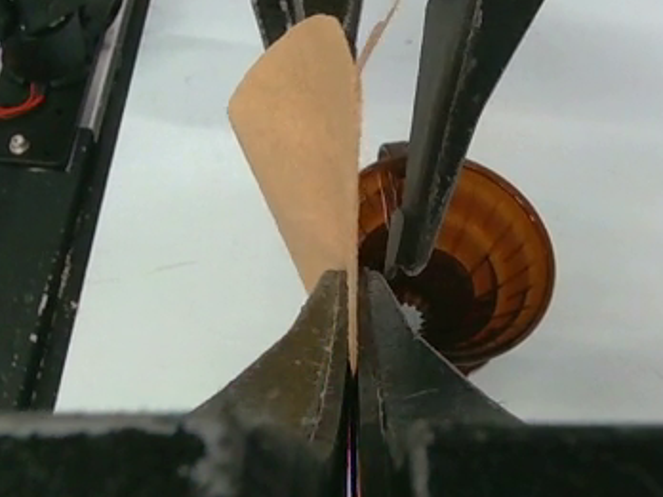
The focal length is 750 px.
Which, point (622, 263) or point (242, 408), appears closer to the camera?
point (242, 408)

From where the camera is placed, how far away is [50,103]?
0.588 m

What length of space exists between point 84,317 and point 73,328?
0.011 m

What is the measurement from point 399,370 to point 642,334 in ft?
1.679

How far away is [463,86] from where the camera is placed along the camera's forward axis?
0.153 metres

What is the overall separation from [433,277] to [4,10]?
34.7 cm

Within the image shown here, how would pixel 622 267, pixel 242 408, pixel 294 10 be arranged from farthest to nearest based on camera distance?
pixel 622 267 > pixel 294 10 > pixel 242 408

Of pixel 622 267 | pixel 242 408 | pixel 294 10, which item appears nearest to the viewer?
pixel 242 408

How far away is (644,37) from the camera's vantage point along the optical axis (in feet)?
2.311

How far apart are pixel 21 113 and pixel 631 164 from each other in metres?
0.501

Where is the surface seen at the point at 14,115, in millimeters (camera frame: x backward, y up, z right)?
(-577, 103, -244)

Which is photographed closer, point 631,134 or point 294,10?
point 294,10

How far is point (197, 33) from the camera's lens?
649 mm

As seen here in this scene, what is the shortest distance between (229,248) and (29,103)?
19.7cm

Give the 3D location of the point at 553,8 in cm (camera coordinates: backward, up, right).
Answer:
(-71.0, 23.6, 21.8)

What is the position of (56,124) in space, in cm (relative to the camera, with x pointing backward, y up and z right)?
(-57.9, 9.6, -21.3)

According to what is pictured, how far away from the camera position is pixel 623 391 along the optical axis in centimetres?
52.9

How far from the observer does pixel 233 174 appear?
58.3 centimetres

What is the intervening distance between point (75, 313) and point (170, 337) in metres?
0.069

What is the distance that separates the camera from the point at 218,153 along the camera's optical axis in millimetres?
591

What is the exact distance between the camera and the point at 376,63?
65.0 centimetres

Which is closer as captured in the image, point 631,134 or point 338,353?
point 338,353

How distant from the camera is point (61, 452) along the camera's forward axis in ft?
0.114
